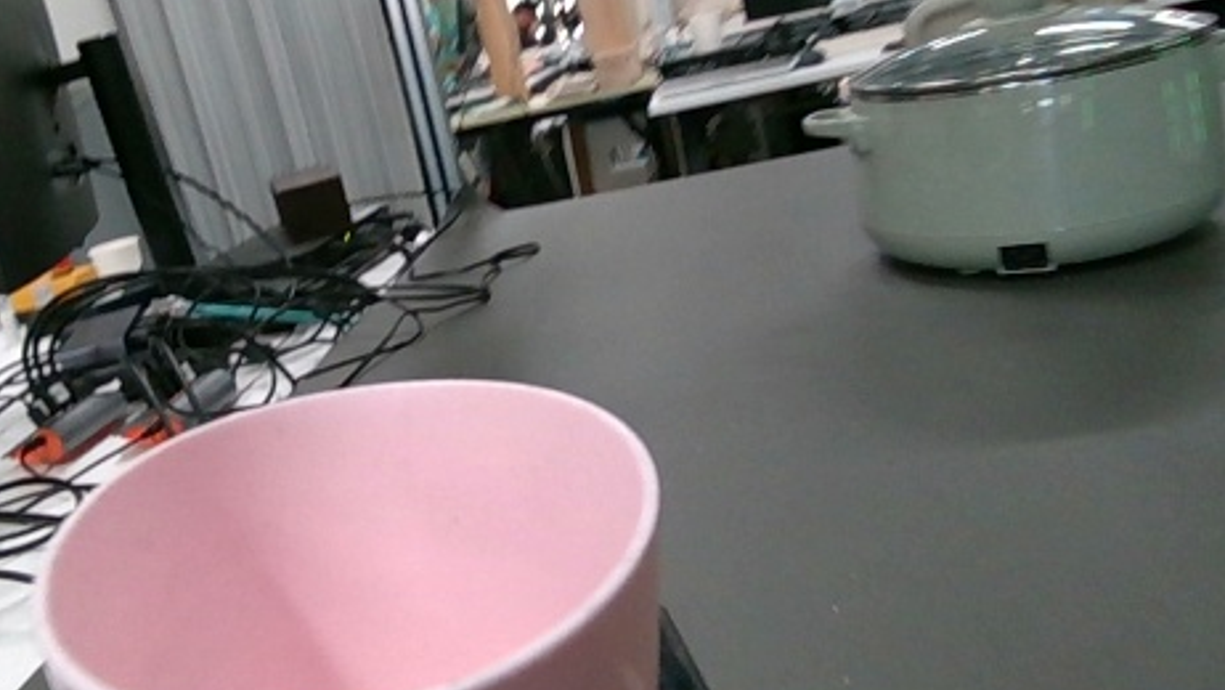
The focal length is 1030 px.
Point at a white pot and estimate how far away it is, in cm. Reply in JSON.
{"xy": [1040, 141], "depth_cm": 65.8}
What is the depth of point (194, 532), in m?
0.137
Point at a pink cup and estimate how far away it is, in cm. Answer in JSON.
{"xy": [351, 632], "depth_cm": 15.3}
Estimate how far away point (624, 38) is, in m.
2.835
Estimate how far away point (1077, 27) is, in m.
0.696
